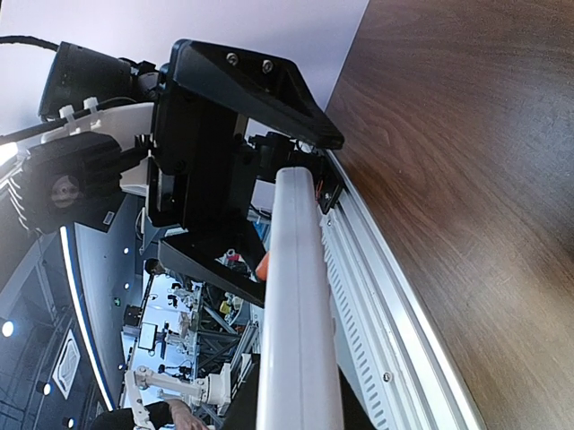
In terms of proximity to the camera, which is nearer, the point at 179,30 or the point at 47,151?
the point at 47,151

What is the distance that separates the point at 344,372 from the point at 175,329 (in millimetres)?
3351

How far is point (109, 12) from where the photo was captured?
510 millimetres

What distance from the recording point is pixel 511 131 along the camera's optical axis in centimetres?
19.6

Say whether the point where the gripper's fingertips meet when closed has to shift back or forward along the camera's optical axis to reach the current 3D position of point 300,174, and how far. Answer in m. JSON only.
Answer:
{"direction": "forward", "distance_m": 0.035}

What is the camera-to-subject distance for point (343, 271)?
423 mm

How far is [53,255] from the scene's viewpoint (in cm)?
333.1

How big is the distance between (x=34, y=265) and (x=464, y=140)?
14.930ft

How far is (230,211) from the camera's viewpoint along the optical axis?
0.197m

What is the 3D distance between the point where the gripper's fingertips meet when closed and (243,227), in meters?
0.119

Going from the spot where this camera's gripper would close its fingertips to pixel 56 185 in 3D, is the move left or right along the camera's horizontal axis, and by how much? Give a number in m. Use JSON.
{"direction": "left", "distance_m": 0.103}

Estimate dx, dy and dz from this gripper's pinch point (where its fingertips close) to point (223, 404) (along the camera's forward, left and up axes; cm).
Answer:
(73.6, 21.8, -56.0)

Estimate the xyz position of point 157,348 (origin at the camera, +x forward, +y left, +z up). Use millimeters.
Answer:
(3062, 1552, -1578)

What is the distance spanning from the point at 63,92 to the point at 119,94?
40mm

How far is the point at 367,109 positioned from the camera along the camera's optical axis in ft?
1.508

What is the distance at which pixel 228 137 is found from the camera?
0.169 m

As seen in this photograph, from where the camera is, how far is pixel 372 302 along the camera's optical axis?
338 millimetres

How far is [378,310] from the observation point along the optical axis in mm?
325

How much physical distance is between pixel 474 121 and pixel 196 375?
138.71 inches

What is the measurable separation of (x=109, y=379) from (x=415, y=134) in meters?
6.018

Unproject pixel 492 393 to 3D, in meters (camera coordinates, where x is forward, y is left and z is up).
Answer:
(0.159, -0.145, -0.130)

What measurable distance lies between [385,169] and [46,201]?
0.362 m

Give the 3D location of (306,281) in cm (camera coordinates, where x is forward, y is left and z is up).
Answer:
(7.5, -0.4, -1.7)

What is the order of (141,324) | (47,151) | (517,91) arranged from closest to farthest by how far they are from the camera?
(47,151), (517,91), (141,324)

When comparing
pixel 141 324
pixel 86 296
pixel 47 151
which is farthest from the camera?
pixel 86 296

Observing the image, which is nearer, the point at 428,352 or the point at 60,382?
the point at 428,352

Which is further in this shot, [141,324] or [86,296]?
[86,296]
